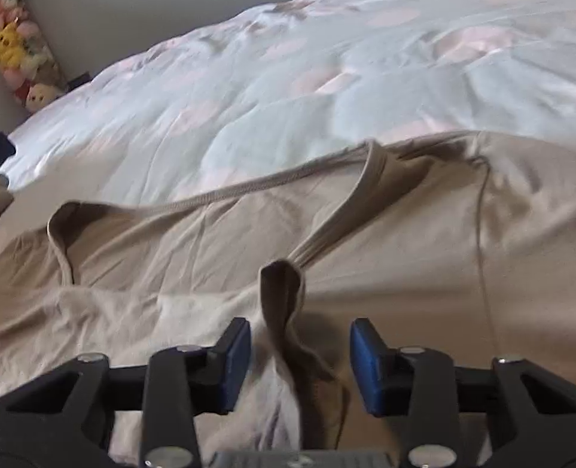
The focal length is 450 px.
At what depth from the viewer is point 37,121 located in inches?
37.28

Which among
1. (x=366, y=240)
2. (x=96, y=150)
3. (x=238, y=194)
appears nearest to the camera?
(x=366, y=240)

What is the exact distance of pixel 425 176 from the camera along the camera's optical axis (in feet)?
0.75

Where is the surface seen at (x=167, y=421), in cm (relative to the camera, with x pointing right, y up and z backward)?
(-2.0, -3.1, -6.8)

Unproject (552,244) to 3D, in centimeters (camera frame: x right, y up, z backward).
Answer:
(11.5, -0.5, -17.1)

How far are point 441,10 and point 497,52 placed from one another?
0.18 m

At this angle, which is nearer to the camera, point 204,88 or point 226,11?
point 204,88

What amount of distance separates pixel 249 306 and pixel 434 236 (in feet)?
0.29

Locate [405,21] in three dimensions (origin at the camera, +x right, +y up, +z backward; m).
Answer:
(0.141, 0.256, -0.483)

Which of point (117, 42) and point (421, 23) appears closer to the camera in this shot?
point (421, 23)

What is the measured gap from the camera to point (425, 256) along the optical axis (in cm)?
19.4

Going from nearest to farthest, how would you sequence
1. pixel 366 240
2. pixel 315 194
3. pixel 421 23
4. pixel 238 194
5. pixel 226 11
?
pixel 366 240, pixel 315 194, pixel 238 194, pixel 421 23, pixel 226 11

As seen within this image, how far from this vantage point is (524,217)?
0.612 feet

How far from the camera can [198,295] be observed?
0.779 ft

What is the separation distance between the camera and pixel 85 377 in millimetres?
80

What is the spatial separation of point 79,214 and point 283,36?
42.0 cm

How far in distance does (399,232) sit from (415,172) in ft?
0.13

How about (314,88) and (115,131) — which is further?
(115,131)

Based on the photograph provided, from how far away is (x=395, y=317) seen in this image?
17.7 centimetres

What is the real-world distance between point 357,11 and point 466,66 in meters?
0.32

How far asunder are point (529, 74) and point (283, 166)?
198 millimetres

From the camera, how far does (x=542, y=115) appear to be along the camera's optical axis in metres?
0.24

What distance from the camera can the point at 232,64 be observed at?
1.901 feet
